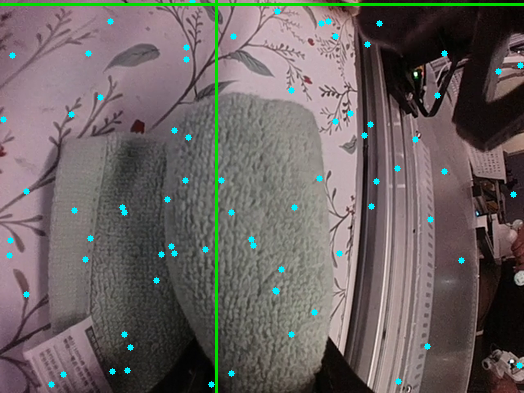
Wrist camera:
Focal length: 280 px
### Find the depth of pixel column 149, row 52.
10.7 cm

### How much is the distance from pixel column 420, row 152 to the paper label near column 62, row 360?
35.6 cm

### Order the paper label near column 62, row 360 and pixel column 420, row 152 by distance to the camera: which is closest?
The paper label near column 62, row 360

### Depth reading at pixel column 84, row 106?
8.6 cm

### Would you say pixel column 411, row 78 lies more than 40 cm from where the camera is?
No

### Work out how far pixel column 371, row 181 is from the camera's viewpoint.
22.2 cm

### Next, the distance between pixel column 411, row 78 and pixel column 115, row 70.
33.6 cm

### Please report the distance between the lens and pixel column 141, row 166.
9.0 cm

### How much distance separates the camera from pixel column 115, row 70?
9.6 cm

